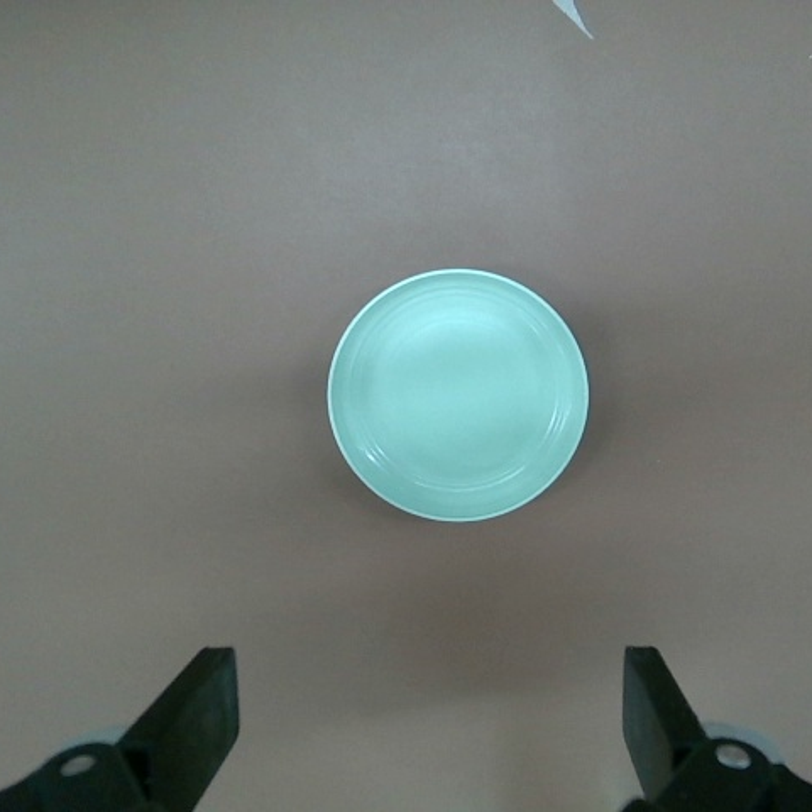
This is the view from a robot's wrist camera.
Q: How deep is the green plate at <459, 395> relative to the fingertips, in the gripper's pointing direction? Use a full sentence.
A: Moving straight along its axis, the tool tip reaches the level of the green plate at <459, 395> after 36.2 centimetres.
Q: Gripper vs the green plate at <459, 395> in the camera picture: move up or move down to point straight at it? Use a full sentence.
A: Aiming the end effector at the green plate at <459, 395> requires, in the camera image, a move up.
